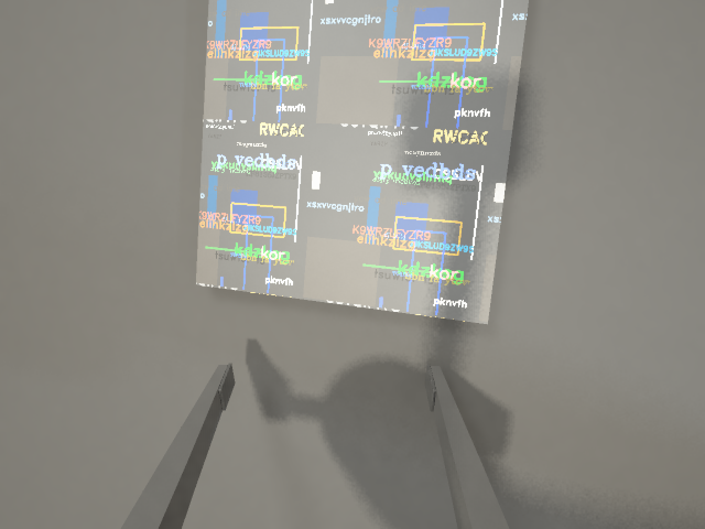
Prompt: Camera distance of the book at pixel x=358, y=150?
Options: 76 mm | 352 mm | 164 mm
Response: 164 mm

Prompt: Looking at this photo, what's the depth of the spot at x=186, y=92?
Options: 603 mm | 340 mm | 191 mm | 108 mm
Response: 191 mm

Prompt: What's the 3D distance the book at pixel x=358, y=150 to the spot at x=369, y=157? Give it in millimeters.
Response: 5 mm

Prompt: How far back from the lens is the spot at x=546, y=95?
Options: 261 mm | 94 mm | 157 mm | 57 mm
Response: 157 mm

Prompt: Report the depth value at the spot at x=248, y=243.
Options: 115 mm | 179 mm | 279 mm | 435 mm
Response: 179 mm

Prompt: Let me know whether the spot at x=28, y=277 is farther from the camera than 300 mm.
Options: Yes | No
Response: No

